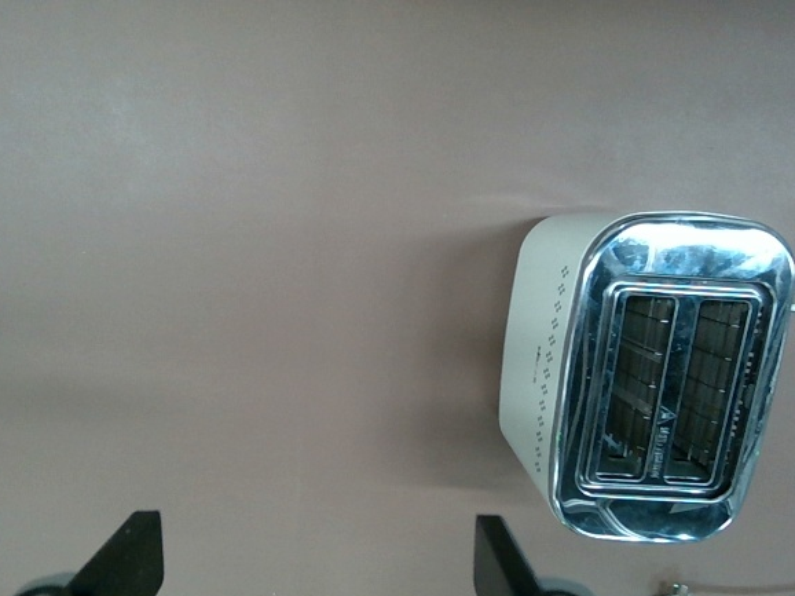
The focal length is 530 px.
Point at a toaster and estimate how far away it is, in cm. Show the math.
Pixel: (649, 317)
Opposite edges: (617, 538), (663, 213)
Apparent span = √((663 − 617)² + (538 − 213)²) = 328 px
True span ≈ 24.6 cm
Depth = focal length × true span / apparent span = 530 × 24.6 / 328 = 39.8 cm
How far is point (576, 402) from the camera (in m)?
0.385
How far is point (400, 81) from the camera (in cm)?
50.3
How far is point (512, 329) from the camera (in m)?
0.511
